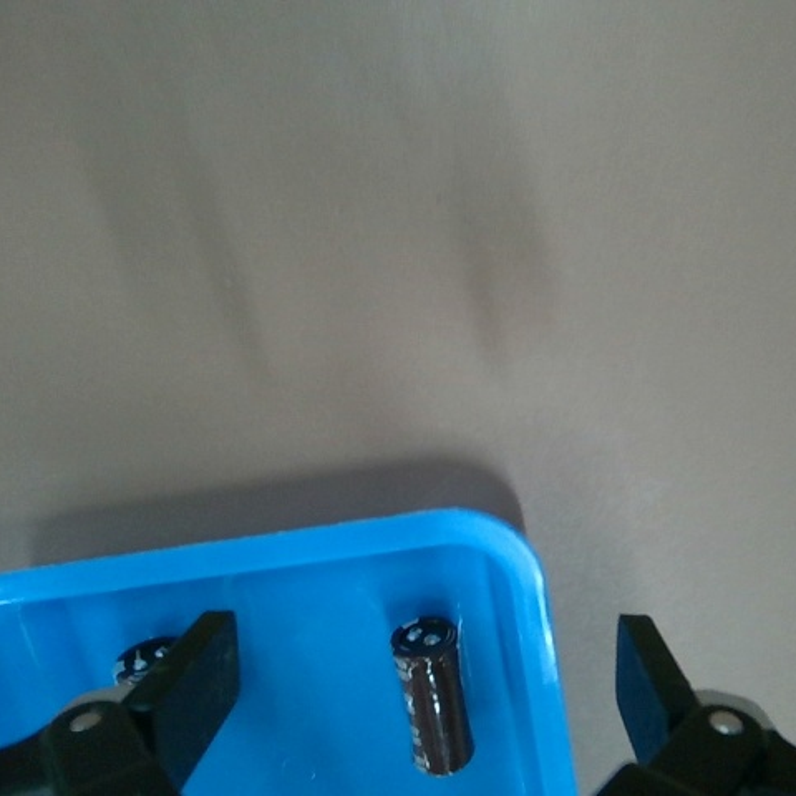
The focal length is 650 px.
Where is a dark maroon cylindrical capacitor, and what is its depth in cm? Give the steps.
Pixel: (427, 642)
Opposite edges: (406, 700), (461, 692)
Size in pixels = √((461 - 406)² + (700 - 692)²) = 56 px
Actual size ≈ 2.4 cm
Distance from the camera = focal length × actual size / size in pixels = 650 × 2.4 / 56 = 27.9 cm
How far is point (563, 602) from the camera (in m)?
0.29
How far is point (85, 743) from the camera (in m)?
0.10
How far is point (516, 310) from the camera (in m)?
0.26
